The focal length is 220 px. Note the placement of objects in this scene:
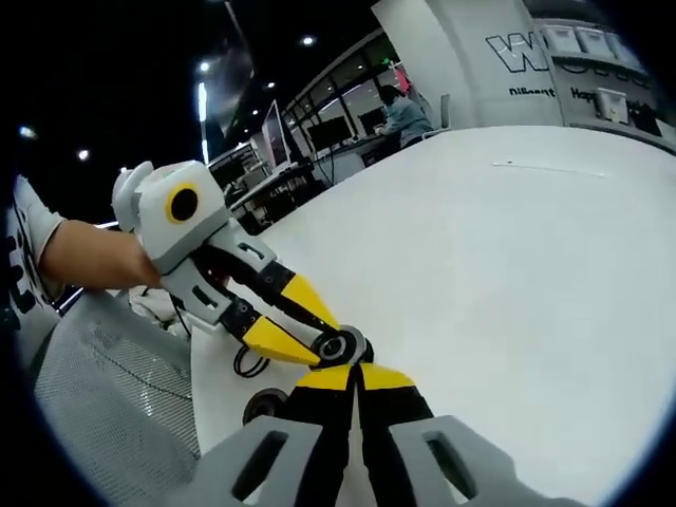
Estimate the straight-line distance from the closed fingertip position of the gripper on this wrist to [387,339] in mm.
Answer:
33

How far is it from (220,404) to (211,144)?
16.091 feet

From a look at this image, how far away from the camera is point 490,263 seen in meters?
0.158

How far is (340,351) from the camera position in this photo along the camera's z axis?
0.131 meters

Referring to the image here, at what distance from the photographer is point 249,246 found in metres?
0.166

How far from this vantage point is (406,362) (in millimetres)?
125

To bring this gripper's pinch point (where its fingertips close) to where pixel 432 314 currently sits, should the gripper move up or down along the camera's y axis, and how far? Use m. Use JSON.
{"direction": "up", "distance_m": 0.023}

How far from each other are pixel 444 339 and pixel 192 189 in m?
0.196

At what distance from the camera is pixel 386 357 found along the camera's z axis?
0.442ft

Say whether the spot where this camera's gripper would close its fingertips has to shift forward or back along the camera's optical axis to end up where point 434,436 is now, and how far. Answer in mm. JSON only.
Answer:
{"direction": "back", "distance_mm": 79}

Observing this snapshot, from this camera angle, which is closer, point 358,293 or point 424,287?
point 424,287

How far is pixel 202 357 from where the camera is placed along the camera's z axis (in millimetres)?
215

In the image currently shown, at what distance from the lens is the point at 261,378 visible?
0.159 m

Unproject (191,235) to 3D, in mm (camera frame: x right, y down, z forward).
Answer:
(-115, -18, 137)

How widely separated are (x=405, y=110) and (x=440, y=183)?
70.98 inches

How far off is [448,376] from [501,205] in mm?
215

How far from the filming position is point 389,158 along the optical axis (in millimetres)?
709

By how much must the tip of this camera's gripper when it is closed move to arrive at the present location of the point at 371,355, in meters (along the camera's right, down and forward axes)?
(0.012, -0.001, 0.008)

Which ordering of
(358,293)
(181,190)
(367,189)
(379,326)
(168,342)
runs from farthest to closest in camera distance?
(367,189) > (168,342) > (358,293) > (379,326) > (181,190)

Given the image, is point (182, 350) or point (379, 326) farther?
point (182, 350)

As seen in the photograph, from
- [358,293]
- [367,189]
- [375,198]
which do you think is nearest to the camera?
[358,293]

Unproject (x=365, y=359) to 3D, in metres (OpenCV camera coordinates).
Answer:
(0.012, 0.062, 0.129)

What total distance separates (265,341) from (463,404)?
11.8 centimetres

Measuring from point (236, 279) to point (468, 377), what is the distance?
186 millimetres

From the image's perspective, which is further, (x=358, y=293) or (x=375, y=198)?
(x=375, y=198)

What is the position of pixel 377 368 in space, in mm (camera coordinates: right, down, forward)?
(16, 55, 103)

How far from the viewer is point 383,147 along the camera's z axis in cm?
193.6
